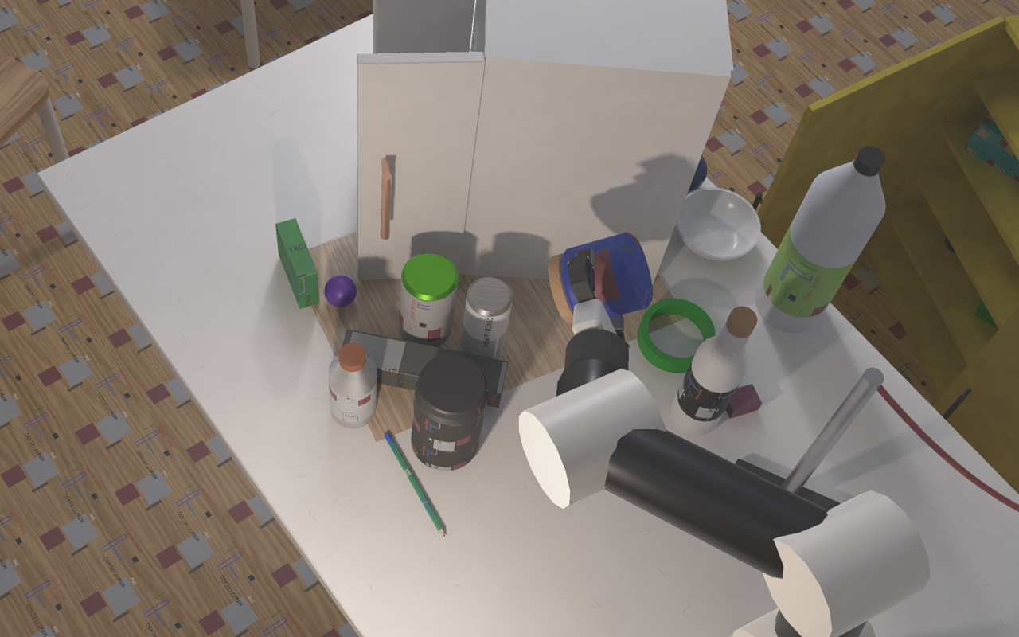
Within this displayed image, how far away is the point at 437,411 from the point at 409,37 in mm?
511

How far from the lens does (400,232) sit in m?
1.496

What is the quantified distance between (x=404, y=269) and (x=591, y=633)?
46.2 cm

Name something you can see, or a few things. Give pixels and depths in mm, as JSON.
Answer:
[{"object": "ball", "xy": [340, 291], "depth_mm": 1526}, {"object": "can", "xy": [486, 318], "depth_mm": 1425}]

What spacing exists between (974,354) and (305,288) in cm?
156.7

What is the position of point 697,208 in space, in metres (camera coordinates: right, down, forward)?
(0.252, -0.148, 1.679)

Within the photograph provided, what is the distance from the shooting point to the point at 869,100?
215.1cm

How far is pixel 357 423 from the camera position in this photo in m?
1.465

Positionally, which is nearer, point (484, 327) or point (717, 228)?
point (484, 327)

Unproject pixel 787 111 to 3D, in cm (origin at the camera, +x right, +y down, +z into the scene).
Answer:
(67.1, -50.0, 302.5)

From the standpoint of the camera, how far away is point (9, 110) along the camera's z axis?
2.226 metres

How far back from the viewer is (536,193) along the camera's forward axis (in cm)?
145.1

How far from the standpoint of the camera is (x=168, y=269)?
156.3 cm

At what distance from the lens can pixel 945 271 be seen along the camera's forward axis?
2.632m

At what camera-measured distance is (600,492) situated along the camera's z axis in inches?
57.85

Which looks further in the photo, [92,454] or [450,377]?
[92,454]

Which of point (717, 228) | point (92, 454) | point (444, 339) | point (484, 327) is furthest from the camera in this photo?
point (92, 454)

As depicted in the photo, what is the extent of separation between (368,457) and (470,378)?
7.44 inches
